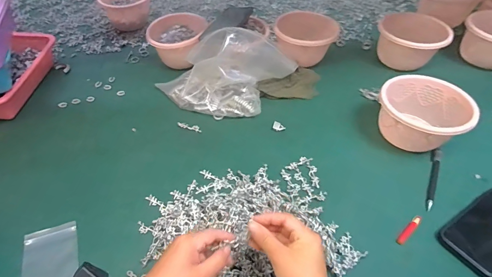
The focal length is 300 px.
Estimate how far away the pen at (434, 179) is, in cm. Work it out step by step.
Edges: (437, 148), (428, 211)
True span parallel to the image plane ≈ 11.0 cm
Apparent span = √((437 − 428)² + (211 − 148)²) = 64 px
Distance = focal length × true span / apparent span = 300 × 11.0 / 64 = 51.6 cm
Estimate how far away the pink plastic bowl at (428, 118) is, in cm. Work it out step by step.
Edges: (378, 113), (480, 113)
True span parallel to the image plane ≈ 18.8 cm
Apparent span = 480 − 378 = 102 px
Distance = focal length × true span / apparent span = 300 × 18.8 / 102 = 55.3 cm
